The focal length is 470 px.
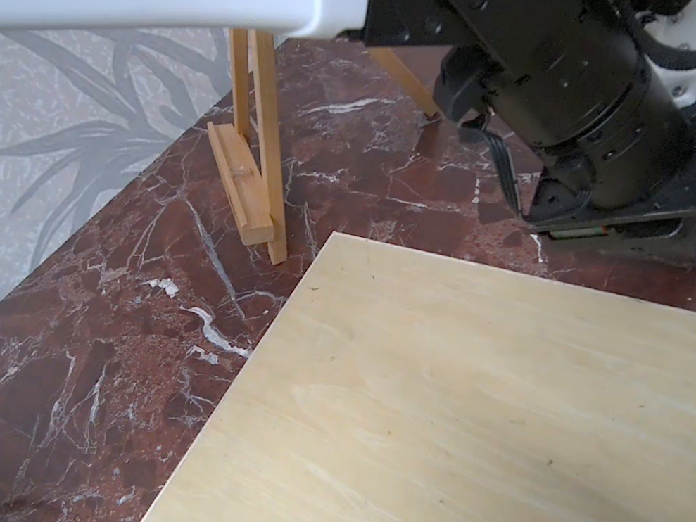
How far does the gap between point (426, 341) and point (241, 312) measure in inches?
6.67

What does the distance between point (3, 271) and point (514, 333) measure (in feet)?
2.096

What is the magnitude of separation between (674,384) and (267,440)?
24.5 cm

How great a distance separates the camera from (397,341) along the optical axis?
33.9 centimetres

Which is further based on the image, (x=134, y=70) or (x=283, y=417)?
(x=134, y=70)

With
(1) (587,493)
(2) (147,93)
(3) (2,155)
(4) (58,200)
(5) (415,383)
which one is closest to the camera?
(1) (587,493)

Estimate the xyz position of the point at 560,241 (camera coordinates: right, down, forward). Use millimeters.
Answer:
(125, -9, 293)

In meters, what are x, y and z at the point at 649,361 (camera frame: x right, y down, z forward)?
(0.172, 0.055, 0.281)

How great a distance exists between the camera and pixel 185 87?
71.5 cm

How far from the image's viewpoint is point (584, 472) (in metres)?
0.252

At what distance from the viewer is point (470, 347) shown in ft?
1.047

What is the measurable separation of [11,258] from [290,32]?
0.625 metres

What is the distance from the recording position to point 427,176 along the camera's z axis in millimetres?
447

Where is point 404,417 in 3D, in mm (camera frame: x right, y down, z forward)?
(35, 94, 300)

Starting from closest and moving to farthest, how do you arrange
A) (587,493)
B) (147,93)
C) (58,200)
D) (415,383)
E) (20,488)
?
1. (587,493)
2. (415,383)
3. (20,488)
4. (58,200)
5. (147,93)

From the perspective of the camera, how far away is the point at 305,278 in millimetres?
408

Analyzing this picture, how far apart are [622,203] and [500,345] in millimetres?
110

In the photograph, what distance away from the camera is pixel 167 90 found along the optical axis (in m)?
0.696

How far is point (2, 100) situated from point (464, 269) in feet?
1.865

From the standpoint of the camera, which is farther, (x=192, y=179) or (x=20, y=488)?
(x=192, y=179)

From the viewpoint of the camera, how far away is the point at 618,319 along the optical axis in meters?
0.305

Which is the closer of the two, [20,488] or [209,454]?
[209,454]

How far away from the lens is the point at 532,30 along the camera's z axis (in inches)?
6.83
